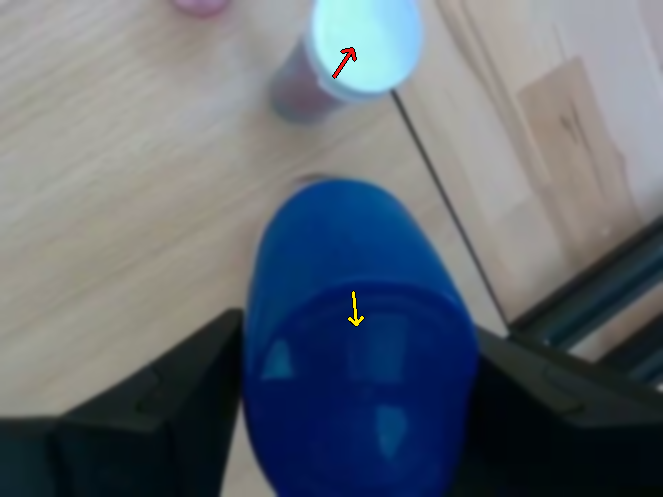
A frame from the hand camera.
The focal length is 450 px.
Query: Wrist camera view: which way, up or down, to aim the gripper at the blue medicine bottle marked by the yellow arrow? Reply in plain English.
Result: Shift up.
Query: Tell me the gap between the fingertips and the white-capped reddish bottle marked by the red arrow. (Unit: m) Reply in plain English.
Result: The gap is 0.064 meters.
